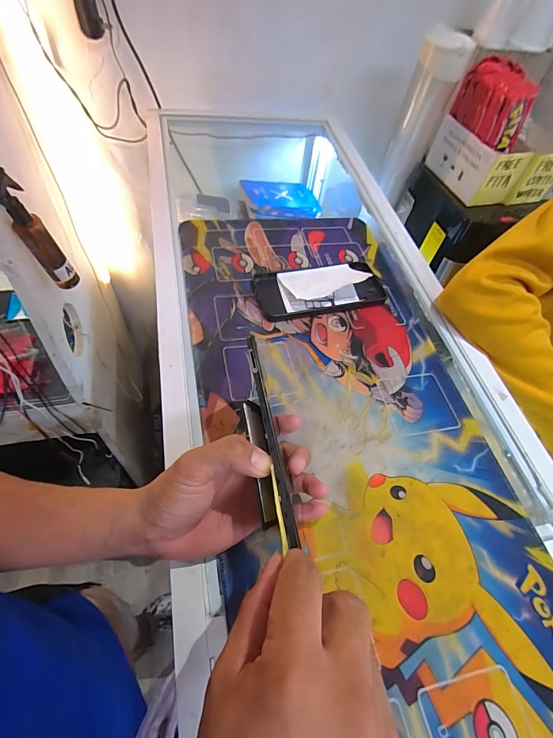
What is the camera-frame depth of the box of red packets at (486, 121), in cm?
65.9
